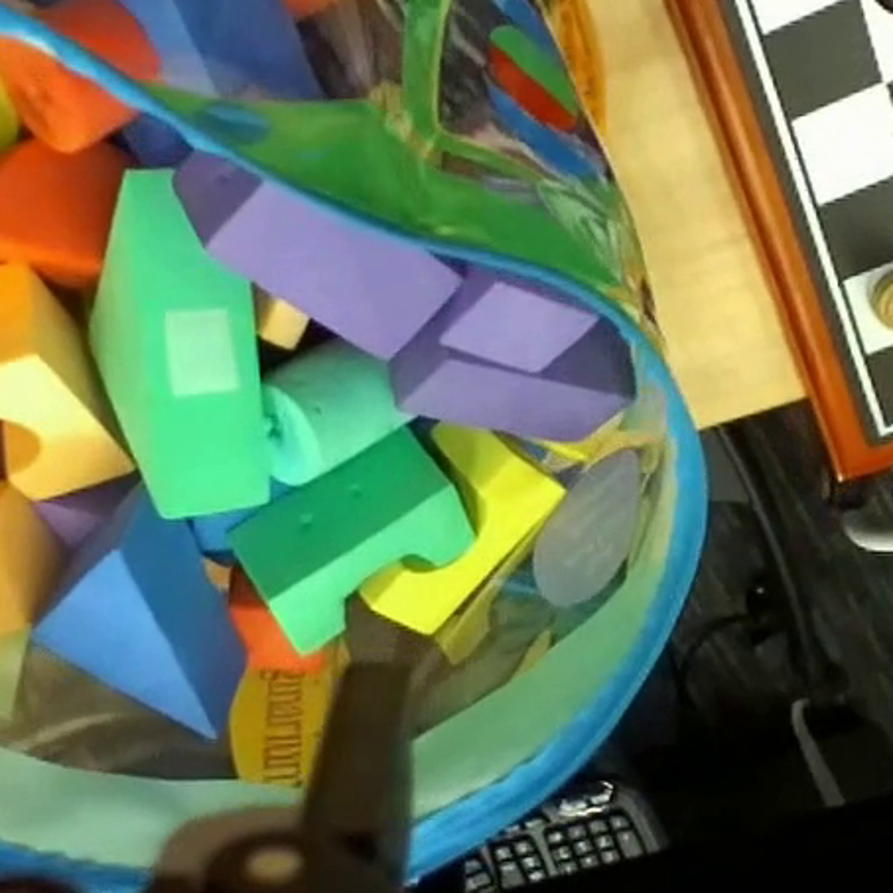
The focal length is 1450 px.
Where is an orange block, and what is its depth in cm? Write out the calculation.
Pixel: (14, 206)
Edge pixels: (7, 262), (33, 140)
Size in pixels = sqrt((33 - 7)**2 + (262 - 140)**2) = 125 px
True size ~ 3.6 cm
Distance from the camera = focal length * true size / size in pixels = 1450 * 3.6 / 125 = 41.8 cm
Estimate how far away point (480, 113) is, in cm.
39.4
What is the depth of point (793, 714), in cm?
201.7
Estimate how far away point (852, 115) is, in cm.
58.7
